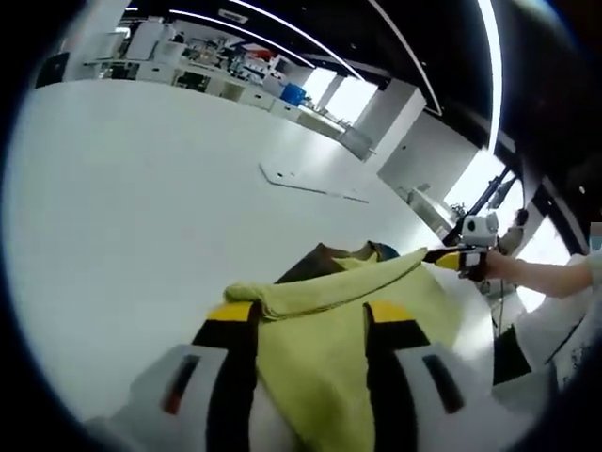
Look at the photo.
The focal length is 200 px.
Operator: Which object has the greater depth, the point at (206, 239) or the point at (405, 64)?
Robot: point at (405, 64)
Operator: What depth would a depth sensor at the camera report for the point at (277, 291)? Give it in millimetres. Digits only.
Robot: 140
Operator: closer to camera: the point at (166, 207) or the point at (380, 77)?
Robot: point at (166, 207)
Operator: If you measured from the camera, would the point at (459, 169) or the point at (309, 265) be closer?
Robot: point at (309, 265)
